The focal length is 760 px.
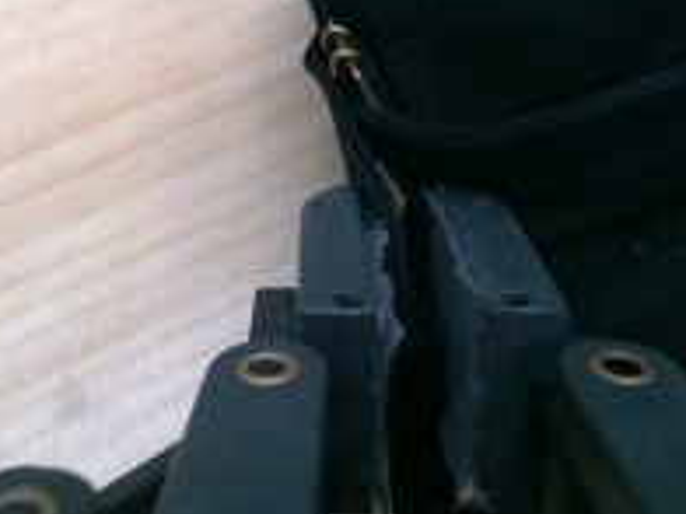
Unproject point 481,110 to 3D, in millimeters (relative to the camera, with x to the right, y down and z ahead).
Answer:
(27, -29, 151)

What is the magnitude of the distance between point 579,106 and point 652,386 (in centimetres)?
5.9

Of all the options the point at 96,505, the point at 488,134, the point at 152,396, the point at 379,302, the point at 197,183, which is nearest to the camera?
the point at 96,505

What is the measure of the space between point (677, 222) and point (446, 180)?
0.042 metres

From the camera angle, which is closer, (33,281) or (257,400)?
(257,400)

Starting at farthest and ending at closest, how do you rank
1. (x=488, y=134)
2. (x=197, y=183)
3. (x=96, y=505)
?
1. (x=197, y=183)
2. (x=488, y=134)
3. (x=96, y=505)

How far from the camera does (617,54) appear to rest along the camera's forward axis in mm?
159

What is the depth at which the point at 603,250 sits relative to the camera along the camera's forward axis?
13.5 cm

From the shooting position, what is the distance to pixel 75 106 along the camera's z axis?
0.168 m

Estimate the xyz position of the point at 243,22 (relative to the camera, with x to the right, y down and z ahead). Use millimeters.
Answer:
(-24, -57, 180)

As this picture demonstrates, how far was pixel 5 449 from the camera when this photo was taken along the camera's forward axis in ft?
0.440

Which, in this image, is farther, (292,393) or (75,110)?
(75,110)

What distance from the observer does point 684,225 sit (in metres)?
0.133

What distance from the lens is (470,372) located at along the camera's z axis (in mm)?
84

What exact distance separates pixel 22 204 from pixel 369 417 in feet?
0.348

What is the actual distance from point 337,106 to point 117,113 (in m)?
0.062

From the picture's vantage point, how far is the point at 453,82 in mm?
148

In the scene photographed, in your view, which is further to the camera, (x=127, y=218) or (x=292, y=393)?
(x=127, y=218)

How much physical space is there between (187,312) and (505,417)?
0.079m

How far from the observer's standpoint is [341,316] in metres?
0.081

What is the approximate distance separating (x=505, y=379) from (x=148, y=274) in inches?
3.46

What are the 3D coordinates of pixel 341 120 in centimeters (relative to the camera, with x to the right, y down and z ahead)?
(0.0, -2.4, 13.1)

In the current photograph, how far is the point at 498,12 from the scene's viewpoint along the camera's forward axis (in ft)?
0.478
